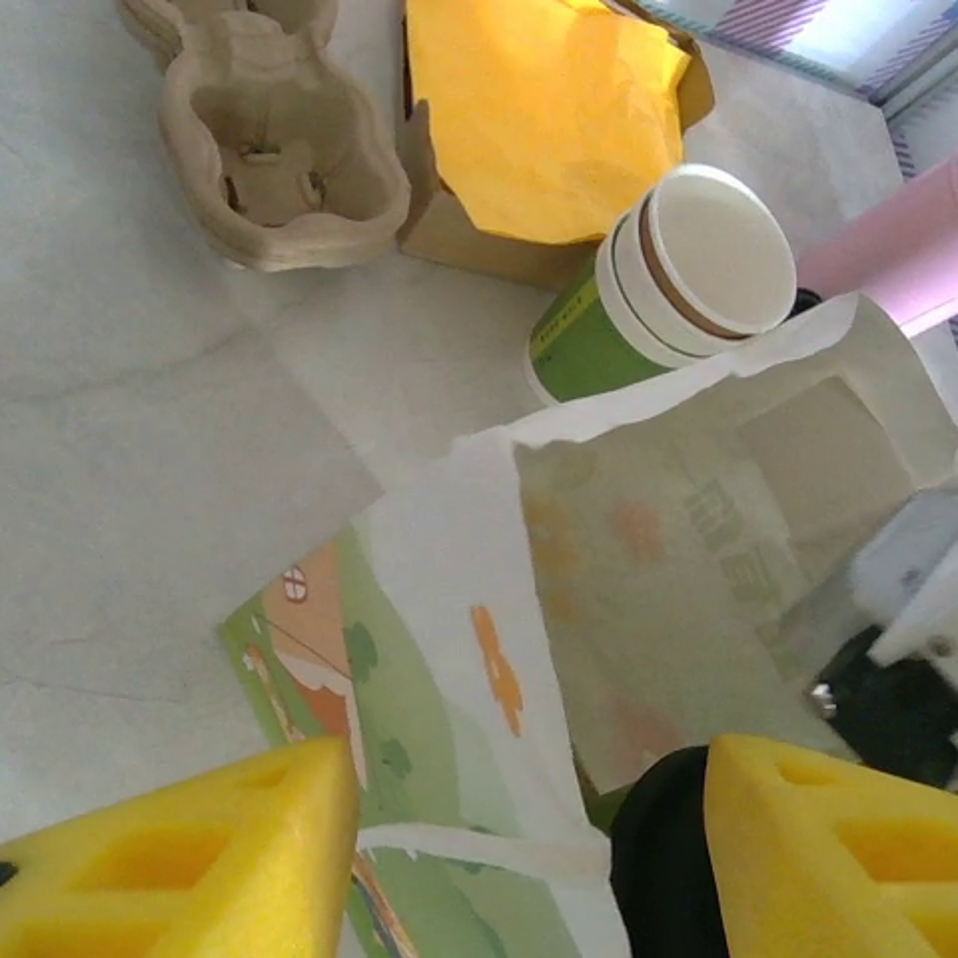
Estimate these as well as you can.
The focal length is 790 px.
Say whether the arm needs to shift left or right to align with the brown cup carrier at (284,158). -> left
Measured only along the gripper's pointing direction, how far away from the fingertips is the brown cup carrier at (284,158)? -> 36.8 centimetres
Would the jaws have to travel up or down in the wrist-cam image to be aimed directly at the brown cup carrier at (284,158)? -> up
